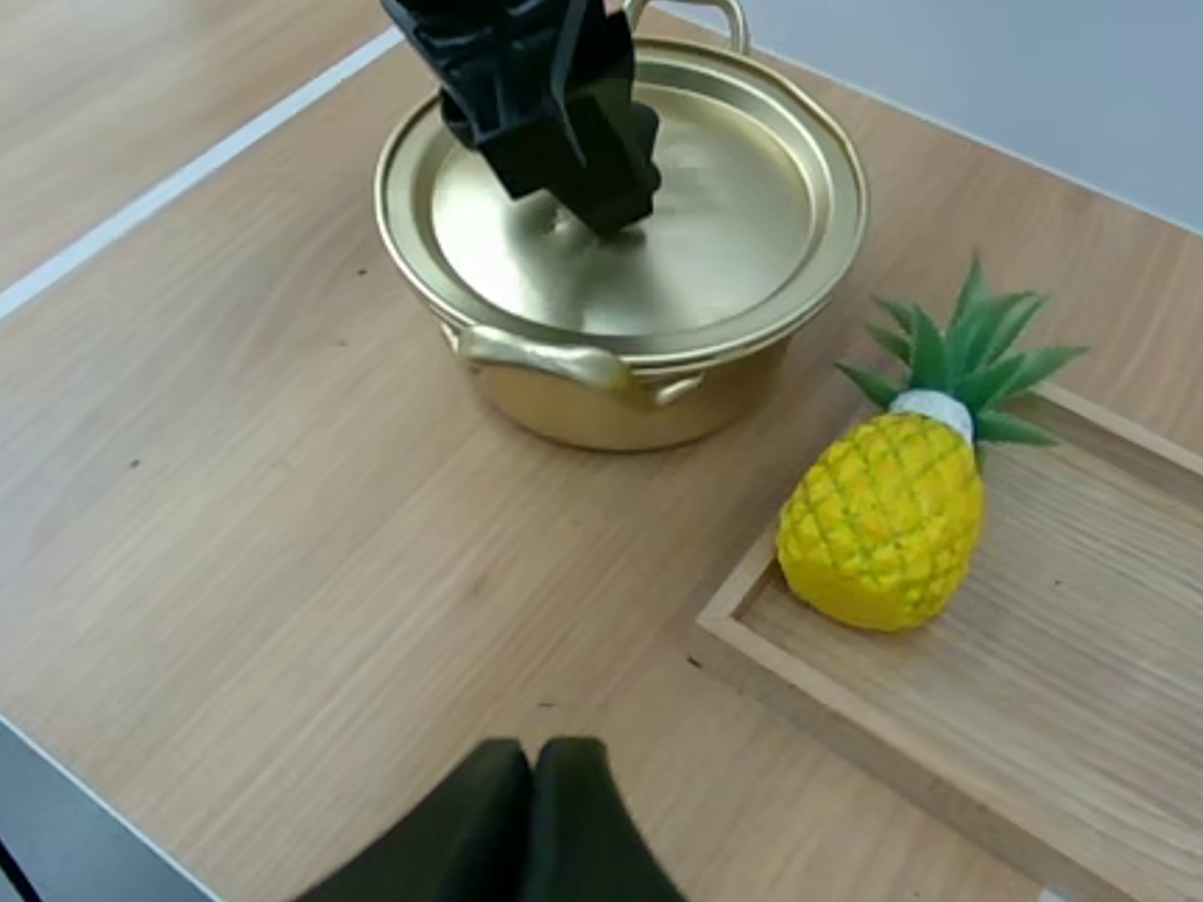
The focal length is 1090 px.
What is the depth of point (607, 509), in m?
0.389
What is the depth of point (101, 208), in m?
0.470
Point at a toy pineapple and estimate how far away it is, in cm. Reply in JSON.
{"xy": [880, 529], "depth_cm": 31.0}
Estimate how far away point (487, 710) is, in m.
0.343
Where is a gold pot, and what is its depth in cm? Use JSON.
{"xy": [632, 342], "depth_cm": 33.5}
